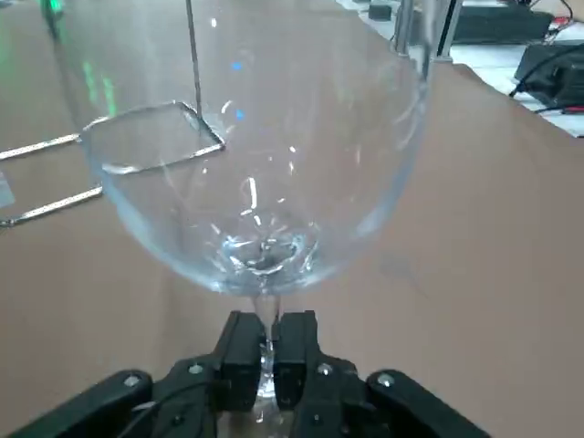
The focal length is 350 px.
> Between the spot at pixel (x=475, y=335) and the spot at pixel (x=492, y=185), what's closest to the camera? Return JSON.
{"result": "spot at pixel (x=475, y=335)"}
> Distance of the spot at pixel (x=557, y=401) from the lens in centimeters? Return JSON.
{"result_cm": 17.7}
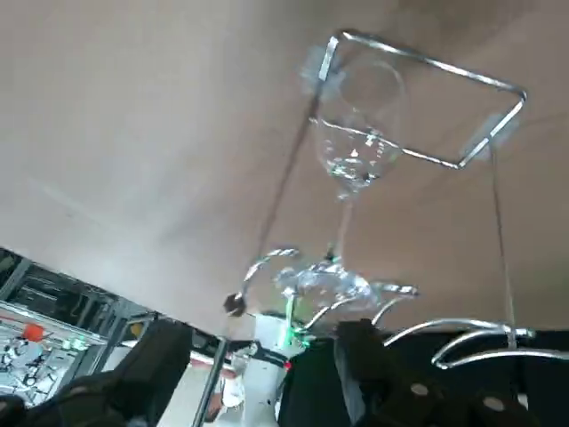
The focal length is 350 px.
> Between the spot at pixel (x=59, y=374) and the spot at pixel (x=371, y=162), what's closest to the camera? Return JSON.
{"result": "spot at pixel (x=371, y=162)"}
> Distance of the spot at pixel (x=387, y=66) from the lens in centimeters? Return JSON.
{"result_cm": 34.2}
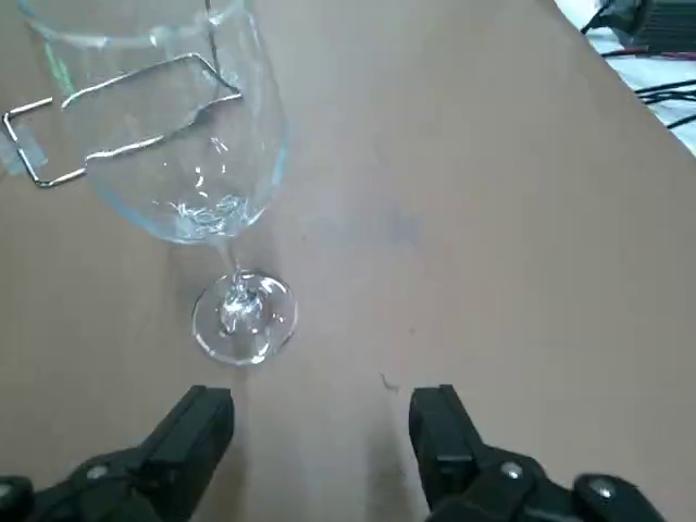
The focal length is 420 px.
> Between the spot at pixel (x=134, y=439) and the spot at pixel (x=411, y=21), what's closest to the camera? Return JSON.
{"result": "spot at pixel (x=134, y=439)"}
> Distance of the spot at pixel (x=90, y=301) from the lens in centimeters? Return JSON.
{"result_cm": 28.0}
